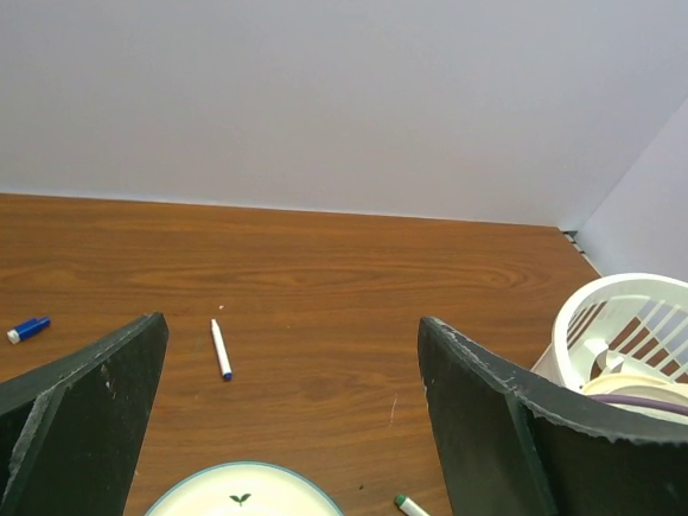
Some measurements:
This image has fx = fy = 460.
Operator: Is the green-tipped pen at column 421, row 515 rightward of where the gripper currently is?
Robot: yes
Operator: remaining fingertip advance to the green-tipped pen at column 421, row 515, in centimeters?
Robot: It's 2.6 centimeters.
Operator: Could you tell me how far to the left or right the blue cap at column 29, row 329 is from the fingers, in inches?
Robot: Best guess: 11.5 inches to the left.
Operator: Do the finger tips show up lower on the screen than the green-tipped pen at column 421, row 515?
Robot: No.
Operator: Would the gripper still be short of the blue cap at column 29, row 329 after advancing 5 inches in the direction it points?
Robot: yes
